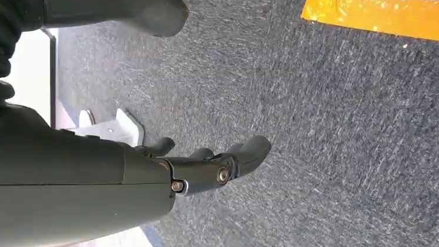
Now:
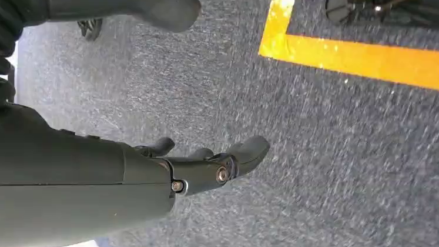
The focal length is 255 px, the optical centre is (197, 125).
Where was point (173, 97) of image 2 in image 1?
[205, 66]
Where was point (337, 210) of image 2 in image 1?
[378, 191]
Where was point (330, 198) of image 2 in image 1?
[371, 177]
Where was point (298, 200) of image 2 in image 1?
[333, 177]
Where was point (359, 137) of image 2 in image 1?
[414, 112]
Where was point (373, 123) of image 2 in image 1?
[434, 95]
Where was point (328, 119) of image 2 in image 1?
[377, 90]
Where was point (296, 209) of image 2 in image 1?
[330, 187]
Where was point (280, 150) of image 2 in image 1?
[318, 124]
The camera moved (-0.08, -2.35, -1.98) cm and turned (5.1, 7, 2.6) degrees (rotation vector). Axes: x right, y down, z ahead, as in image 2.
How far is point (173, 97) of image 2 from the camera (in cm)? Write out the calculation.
Match in image 1: (205, 66)
Lens distortion: small
With the camera's turn undone = (205, 66) rotated by (-5.1, -7, -2.6) degrees = (172, 90)
Parallax in y = 90 - 97 = -7 px, too small to triangulate
Depth ~ 90.0 cm
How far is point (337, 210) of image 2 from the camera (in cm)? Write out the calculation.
Match in image 1: (378, 191)
Lens distortion: small
With the camera's turn undone = (378, 191) rotated by (-5.1, -7, -2.6) degrees = (341, 203)
Parallax in y = 203 - 210 = -7 px, too small to triangulate
Depth ~ 54.6 cm
